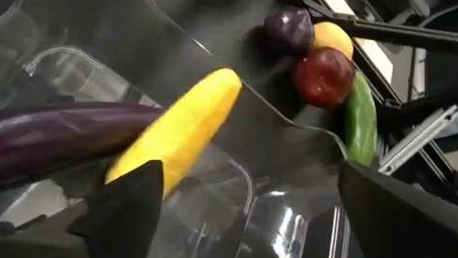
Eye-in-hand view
How far to the side of the end effector does the eggplant at (35,139) lie?
(A) 0.125 m right
(B) 0.125 m left
(B) 0.125 m left
How far is the eggplant at (35,139) from where the picture was taken?
(A) 0.182 m
(B) 0.099 m
(A) 0.182 m
